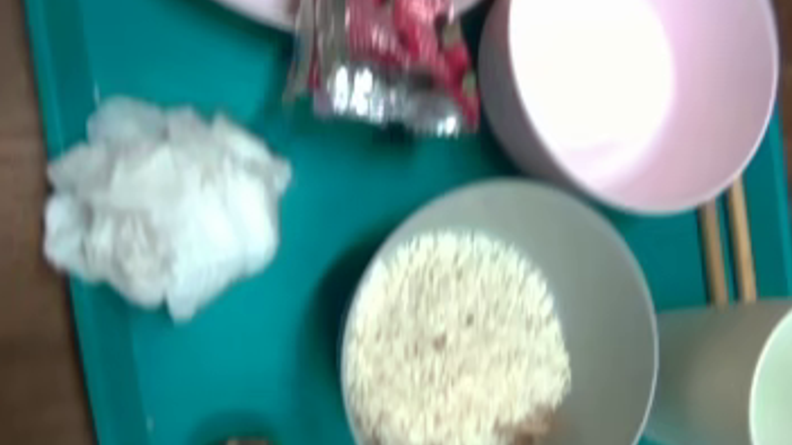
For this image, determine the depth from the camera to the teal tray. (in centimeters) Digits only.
26.5
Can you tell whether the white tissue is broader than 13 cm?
No
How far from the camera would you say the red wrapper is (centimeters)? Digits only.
23.4
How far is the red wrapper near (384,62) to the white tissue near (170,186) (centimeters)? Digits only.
7.8
